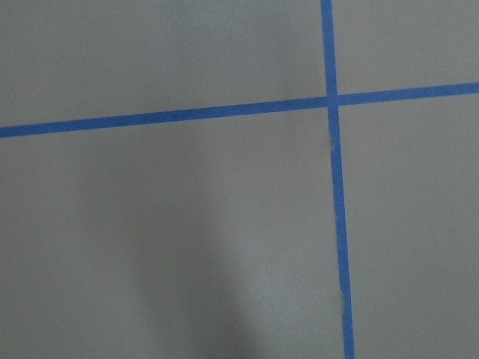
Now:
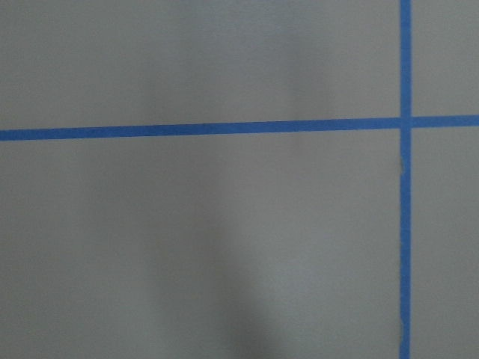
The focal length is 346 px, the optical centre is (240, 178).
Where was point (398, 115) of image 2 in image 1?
[325, 94]
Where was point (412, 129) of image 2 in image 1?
[338, 107]
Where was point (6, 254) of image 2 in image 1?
out of view
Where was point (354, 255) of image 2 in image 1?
[293, 230]
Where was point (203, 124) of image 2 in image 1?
[140, 114]
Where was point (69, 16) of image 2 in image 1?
[6, 18]
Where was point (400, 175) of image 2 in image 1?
[331, 151]
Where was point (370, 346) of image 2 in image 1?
[315, 318]
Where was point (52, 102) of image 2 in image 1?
out of view
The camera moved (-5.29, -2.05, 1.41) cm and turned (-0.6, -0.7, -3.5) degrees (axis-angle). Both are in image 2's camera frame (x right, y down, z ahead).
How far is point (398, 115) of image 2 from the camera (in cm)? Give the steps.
Match in image 1: (325, 94)
Lens distortion: small
With the camera's turn undone = (325, 94) rotated by (0.6, 0.7, 3.5) degrees = (335, 95)
Parallax in x = 335 - 398 = -63 px
Pixels from centre = 335 - 240 = 95 px
Depth = (focal length × move right - pixels from centre × move ahead) / parallax = (346 × (-5.29) - 95 × 1.41) / (-63) = (-1830.34 - 133.95) / (-63) = -1964.29 / (-63) = 31.2 cm
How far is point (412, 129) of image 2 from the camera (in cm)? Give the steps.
Match in image 1: (338, 107)
Lens distortion: small
With the camera's turn undone = (338, 107) rotated by (0.6, 0.7, 3.5) degrees = (347, 109)
Parallax in x = 347 - 412 = -65 px
Pixels from centre = 347 - 240 = 107 px
Depth = (focal length × move right - pixels from centre × move ahead) / parallax = (346 × (-5.29) - 107 × 1.41) / (-65) = (-1830.34 - 150.87) / (-65) = -1981.21 / (-65) = 30.5 cm
